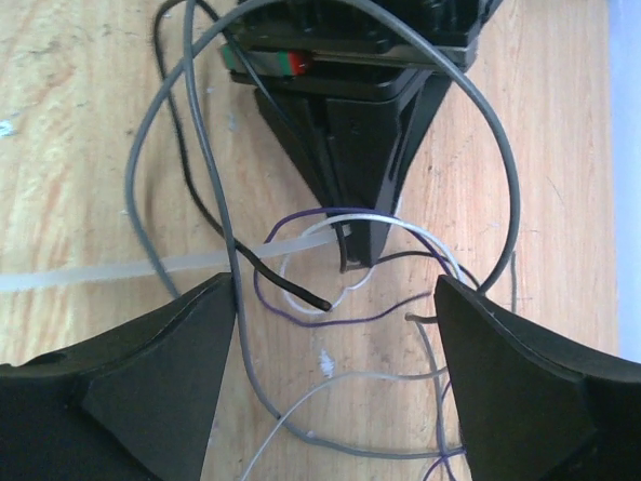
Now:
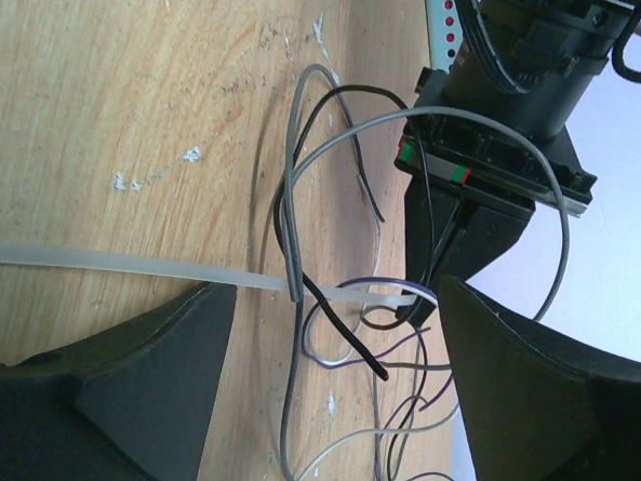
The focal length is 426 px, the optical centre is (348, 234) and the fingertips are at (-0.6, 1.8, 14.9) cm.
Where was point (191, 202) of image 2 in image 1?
[9, 178]
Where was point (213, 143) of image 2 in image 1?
[31, 113]
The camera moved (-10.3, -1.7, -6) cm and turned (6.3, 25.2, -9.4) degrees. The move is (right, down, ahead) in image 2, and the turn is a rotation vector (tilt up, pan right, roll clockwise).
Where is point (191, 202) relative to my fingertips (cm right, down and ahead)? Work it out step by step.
In image 1: (9, 178)
Lens distortion: small
Without the rotation = (9, 178) rotated by (-6.3, -25.2, 9.4) degrees = (-466, 87)
Disparity in x = -466 − 191 = -657 px
Pixels from centre = -466 − 348 = -814 px
Depth = (focal length × move right − pixels from centre × move ahead) / disparity = (426 × (-10.3) − (-814) × (-6)) / (-657) = (-4387.8 − 4884) / (-657) = -9271.8 / (-657) = 14.1 cm
Right of the camera = (x − centre x) × depth / focal length = (191 − 348) × 14.1 / 426 = -5.2 cm
Down from the camera = (y − centre y) × depth / focal length = (202 − 234) × 14.1 / 426 = -1.1 cm
Offset = (right, down, depth) − fingertips = (-5.2, -1.1, 14.1) − (-0.6, 1.8, 14.9) = (-4.6, -2.9, -0.8) cm
Between the fingers? no
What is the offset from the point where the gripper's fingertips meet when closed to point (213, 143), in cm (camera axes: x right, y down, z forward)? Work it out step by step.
In image 1: (31, 113)
Lens distortion: small
Without the rotation = (31, 113) rotated by (-6.3, -25.2, 9.4) degrees = (-366, 2)
Disparity in x = -366 − 213 = -579 px
Pixels from centre = -366 − 348 = -714 px
Depth = (focal length × move right − pixels from centre × move ahead) / disparity = (426 × (-10.3) − (-714) × (-6)) / (-579) = (-4387.8 − 4284) / (-579) = -8671.8 / (-579) = 15.0 cm
Right of the camera = (x − centre x) × depth / focal length = (213 − 348) × 15.0 / 426 = -4.8 cm
Down from the camera = (y − centre y) × depth / focal length = (143 − 234) × 15.0 / 426 = -3.2 cm
Offset = (right, down, depth) − fingertips = (-4.8, -3.2, 15.0) − (-0.6, 1.8, 14.9) = (-4.2, -5.0, 0.1) cm
Between the fingers? no
